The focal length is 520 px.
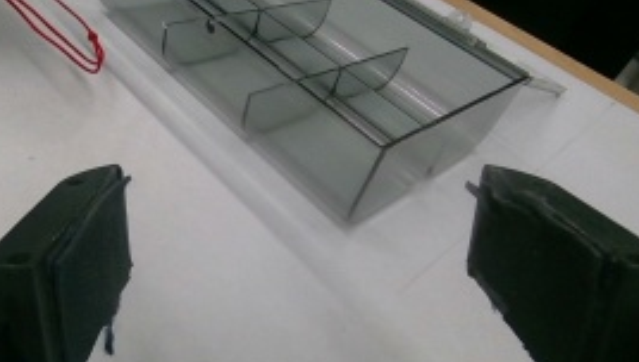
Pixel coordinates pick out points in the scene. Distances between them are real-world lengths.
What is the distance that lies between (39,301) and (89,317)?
0.015m

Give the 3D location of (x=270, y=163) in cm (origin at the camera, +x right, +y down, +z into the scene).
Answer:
(-2.1, -0.8, 21.9)

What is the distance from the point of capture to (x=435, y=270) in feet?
0.673

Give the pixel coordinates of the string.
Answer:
(58, 25)

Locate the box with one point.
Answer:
(315,65)

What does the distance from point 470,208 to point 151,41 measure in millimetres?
169

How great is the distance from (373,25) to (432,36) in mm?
37

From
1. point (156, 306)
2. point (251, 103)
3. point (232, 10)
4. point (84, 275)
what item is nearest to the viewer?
point (84, 275)

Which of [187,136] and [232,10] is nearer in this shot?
[187,136]

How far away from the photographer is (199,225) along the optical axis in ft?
0.598

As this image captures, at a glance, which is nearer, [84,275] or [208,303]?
[84,275]

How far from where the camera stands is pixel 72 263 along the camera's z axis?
0.224ft

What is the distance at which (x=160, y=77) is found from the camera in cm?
24.2

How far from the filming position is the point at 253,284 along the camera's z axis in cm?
17.1

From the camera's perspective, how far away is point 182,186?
0.634ft

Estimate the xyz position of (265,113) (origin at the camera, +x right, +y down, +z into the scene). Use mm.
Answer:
(-22, -27, 206)

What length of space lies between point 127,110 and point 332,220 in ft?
0.325

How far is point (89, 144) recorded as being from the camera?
19.4 cm

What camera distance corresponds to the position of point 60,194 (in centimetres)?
8.0
